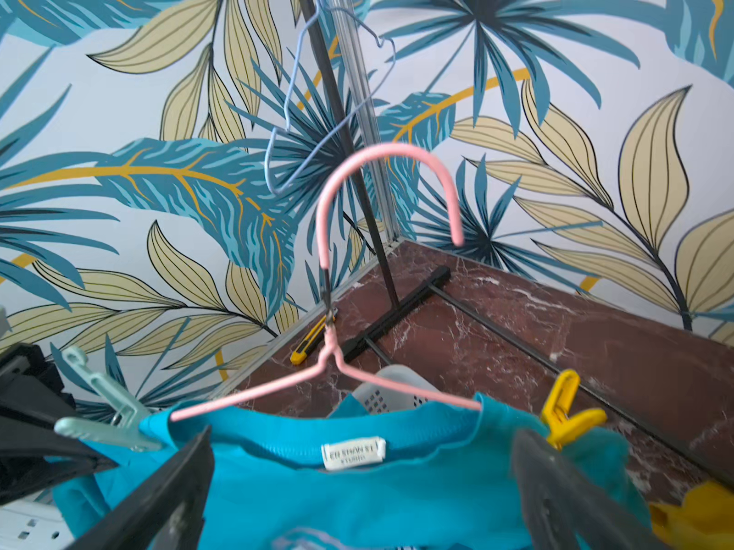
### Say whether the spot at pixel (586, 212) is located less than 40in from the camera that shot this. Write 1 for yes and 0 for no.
1

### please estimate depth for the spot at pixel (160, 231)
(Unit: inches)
~22.3in.

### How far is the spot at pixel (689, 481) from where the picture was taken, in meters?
~0.377m.

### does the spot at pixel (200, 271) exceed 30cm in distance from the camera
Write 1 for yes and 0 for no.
1

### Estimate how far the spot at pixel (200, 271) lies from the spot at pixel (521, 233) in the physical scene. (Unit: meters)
~0.680m.

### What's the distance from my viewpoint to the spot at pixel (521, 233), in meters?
~0.661m.

